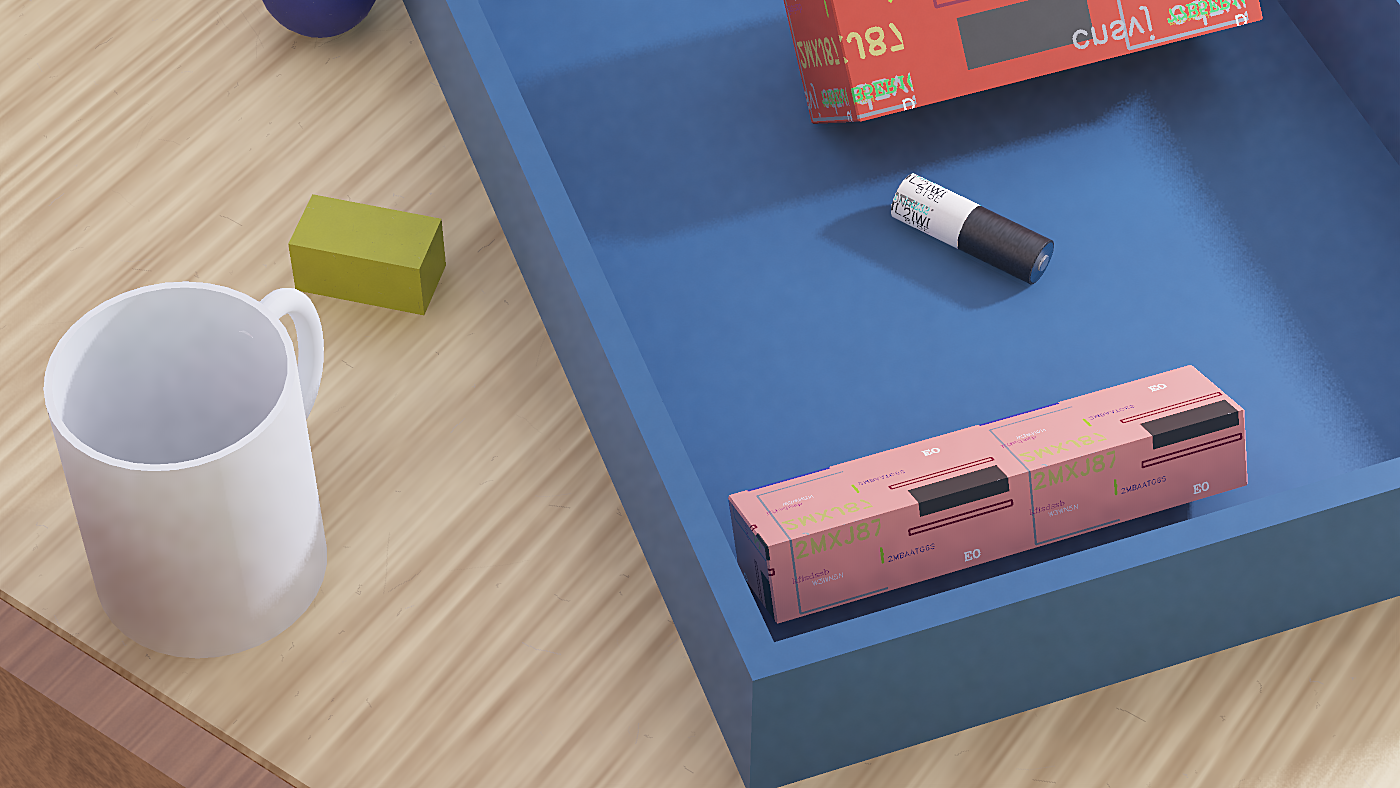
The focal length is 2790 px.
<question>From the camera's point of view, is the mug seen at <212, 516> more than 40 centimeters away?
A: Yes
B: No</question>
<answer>A</answer>
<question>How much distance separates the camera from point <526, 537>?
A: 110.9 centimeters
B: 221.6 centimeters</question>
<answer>A</answer>
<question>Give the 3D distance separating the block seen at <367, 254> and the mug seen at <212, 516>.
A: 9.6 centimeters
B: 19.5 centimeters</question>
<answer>B</answer>
